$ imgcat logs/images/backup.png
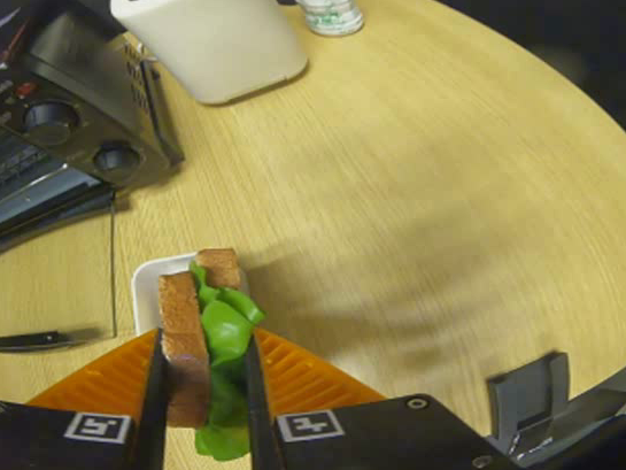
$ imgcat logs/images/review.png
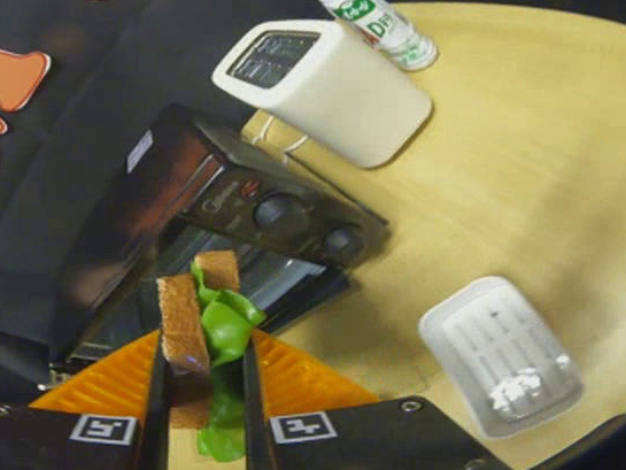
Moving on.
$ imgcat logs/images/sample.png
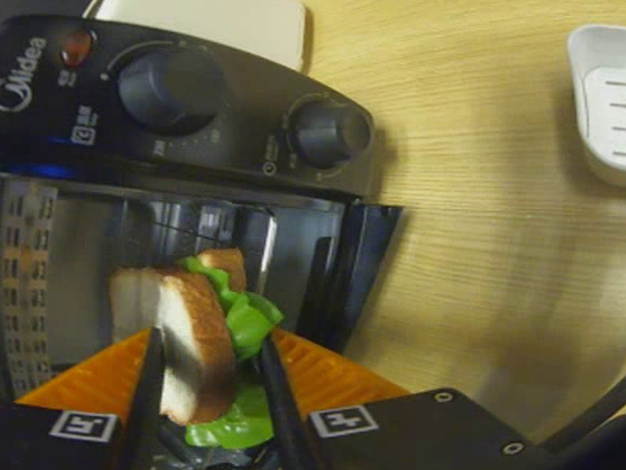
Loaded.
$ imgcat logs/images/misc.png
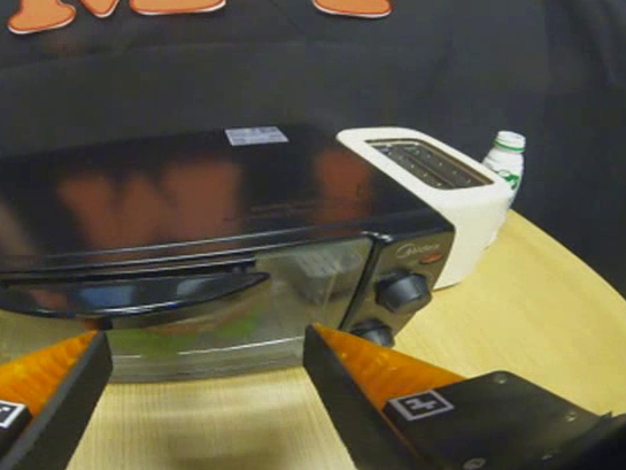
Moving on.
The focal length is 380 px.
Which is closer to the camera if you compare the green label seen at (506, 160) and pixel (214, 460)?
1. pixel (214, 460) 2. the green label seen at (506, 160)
1.
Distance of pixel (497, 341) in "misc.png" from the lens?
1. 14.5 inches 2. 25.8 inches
1.
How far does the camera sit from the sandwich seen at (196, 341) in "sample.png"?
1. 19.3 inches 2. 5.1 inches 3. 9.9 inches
2.
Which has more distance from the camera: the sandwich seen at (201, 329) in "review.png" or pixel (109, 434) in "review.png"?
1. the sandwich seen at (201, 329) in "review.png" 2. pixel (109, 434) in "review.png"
1.
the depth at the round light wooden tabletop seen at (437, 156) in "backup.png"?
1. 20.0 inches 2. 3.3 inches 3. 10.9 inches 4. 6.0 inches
3.
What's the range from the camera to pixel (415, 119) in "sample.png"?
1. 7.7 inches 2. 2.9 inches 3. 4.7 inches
1.
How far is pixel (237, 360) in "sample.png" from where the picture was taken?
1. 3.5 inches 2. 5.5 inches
2.
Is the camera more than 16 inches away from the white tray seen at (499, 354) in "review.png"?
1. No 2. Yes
1.
